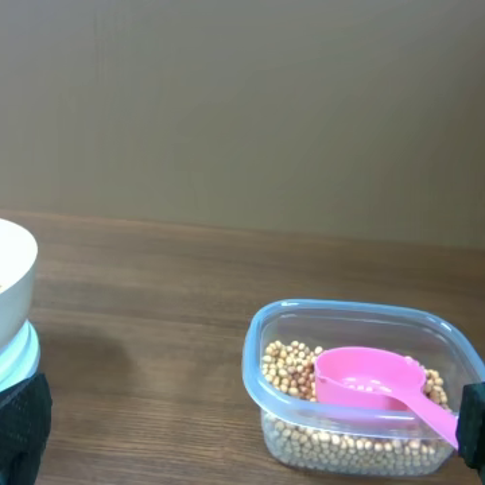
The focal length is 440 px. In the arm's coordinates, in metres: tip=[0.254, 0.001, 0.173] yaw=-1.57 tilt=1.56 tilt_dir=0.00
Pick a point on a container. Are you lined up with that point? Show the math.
Container: pixel (342, 439)
Spot straight below the gripper: below the image
Error right in the image ≈ 0.060 m
Error up in the image ≈ 0.116 m
Image right, in the arm's axes = (cos(yaw), sin(yaw)) = (cos(-1.57), sin(-1.57)) = (0.001, -1.000)
Image up, in the arm's axes = (-sin(yaw), cos(yaw)) = (1.000, 0.001)
Move = error right × image right + error up × image up = 0.060 × (0.001, -1.000) + 0.116 × (1.000, 0.001) = (0.116, -0.060) m
Goal = tip + move = (0.254, 0.001) + (0.116, -0.060) = (0.370, -0.059) m
Length of the move = √(0.116² + (-0.060)²) = 0.131 m
Lined up (within 0.02 m)? 0.131 ≥ 0.02, so no
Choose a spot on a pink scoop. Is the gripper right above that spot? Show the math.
Pink scoop: pixel (367, 377)
Spot straight below the gripper: below the image
Error right in the image ≈ 0.088 m
Error up in the image ≈ 0.176 m
Image right, in the arm's axes = (cos(yaw), sin(yaw)) = (cos(-1.57), sin(-1.57)) = (0.001, -1.000)
Image up, in the arm's axes = (-sin(yaw), cos(yaw)) = (1.000, 0.001)
Move = error right × image right + error up × image up = 0.088 × (0.001, -1.000) + 0.176 × (1.000, 0.001) = (0.176, -0.088) m
Goal = tip + move = (0.254, 0.001) + (0.176, -0.088) = (0.430, -0.087) m
Length of the move = √(0.176² + (-0.088)²) = 0.197 m
Lined up (within 0.02 m)? 0.197 ≥ 0.02, so no
